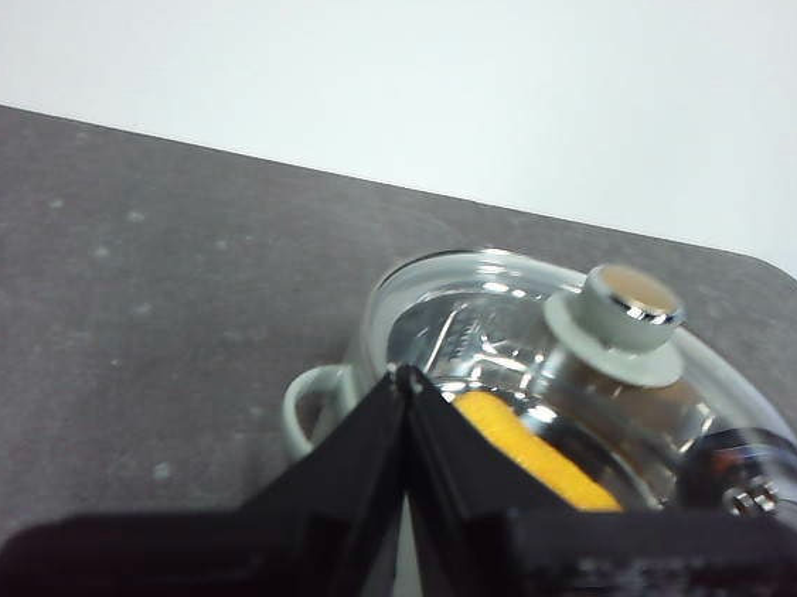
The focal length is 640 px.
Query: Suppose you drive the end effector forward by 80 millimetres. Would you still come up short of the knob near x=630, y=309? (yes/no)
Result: Yes.
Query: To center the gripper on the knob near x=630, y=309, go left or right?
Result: Right, no doubt.
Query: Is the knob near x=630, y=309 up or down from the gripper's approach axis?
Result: Go down.
